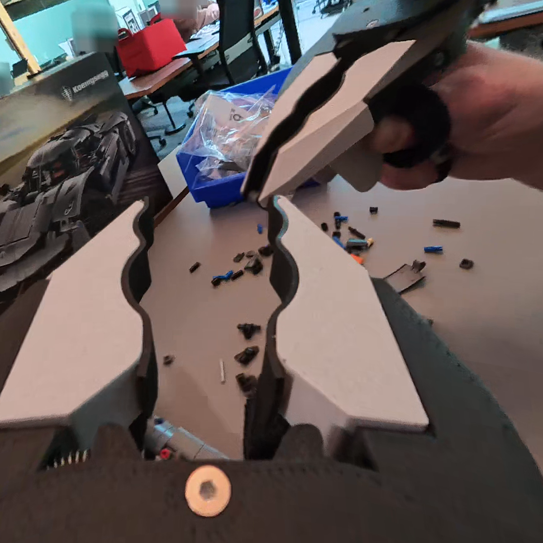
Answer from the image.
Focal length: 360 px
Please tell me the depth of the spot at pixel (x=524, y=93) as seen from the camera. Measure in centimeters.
20.6 centimeters.

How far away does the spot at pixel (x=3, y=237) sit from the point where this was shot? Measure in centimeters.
39.9 centimeters.

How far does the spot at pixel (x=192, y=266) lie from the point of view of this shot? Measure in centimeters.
47.3 centimeters.

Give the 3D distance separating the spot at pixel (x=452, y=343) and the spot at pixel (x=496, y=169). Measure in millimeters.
137 millimeters.

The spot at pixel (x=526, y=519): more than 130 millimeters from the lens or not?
No.

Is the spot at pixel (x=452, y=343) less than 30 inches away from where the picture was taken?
Yes.

